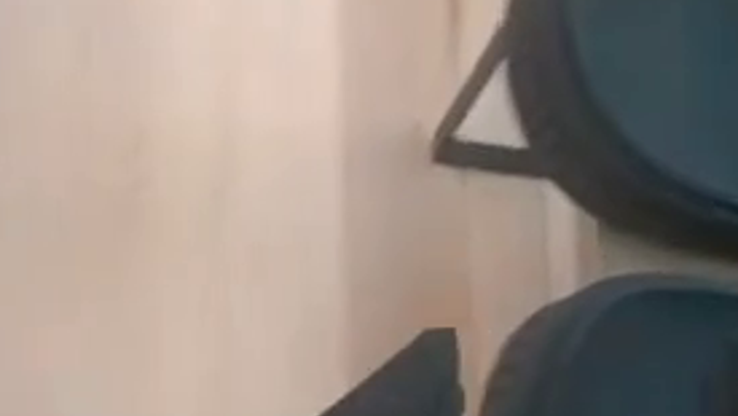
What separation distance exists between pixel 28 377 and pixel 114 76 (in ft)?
0.361

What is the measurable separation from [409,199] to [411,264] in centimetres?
2.6

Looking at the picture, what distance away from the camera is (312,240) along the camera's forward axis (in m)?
0.324

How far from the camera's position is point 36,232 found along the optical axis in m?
0.308

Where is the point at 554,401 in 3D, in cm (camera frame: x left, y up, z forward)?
(-3.0, -3.1, 13.9)

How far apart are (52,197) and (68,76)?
46 millimetres

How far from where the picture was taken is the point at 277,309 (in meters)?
0.313

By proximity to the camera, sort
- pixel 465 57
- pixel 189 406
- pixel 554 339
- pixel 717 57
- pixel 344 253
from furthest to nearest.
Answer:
pixel 465 57
pixel 344 253
pixel 189 406
pixel 717 57
pixel 554 339

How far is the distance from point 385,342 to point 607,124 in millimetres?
171

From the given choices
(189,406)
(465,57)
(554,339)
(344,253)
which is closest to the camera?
(554,339)

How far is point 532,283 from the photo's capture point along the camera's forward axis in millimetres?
333

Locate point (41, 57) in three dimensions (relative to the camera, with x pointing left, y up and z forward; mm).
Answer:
(114, 52, 330)

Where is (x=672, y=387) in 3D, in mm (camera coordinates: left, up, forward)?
(-52, -31, 145)

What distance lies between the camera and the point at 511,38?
18.0 centimetres

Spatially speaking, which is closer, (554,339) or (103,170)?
(554,339)

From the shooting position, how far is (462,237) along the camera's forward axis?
0.336m

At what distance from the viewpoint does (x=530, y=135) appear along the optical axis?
17.9 centimetres

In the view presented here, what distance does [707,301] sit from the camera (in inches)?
5.96

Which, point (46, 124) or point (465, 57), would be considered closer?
point (46, 124)

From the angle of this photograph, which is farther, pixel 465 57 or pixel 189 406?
pixel 465 57

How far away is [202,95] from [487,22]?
4.80 inches

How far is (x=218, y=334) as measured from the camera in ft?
1.005

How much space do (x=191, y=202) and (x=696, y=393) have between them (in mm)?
214
